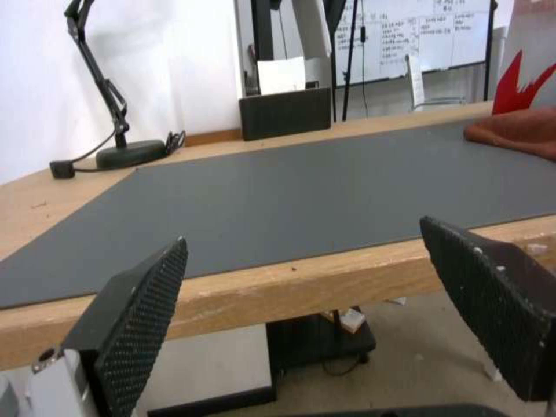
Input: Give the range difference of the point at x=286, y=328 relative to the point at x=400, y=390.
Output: around 20.1cm
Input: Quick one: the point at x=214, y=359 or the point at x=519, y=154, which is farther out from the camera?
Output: the point at x=214, y=359
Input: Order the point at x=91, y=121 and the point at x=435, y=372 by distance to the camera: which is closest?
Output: the point at x=91, y=121
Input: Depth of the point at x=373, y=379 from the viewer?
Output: around 107.6cm
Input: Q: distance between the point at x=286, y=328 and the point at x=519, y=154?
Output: around 101.4cm
